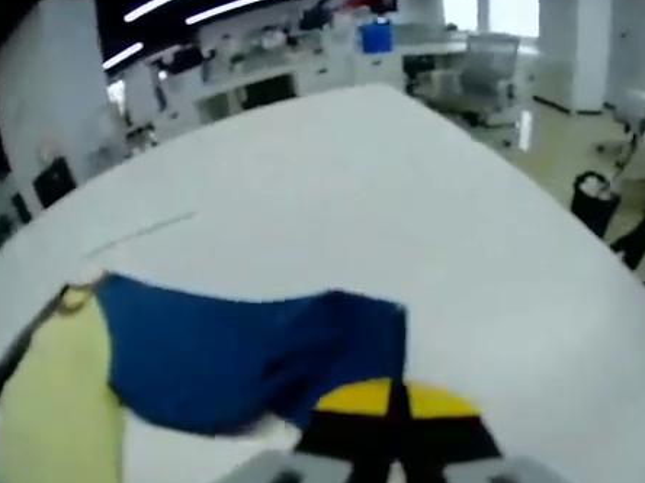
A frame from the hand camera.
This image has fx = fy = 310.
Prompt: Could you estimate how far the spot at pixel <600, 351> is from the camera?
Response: 13.0cm.

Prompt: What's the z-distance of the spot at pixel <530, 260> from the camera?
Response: 21.1cm.

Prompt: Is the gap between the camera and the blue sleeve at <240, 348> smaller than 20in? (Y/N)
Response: Y.

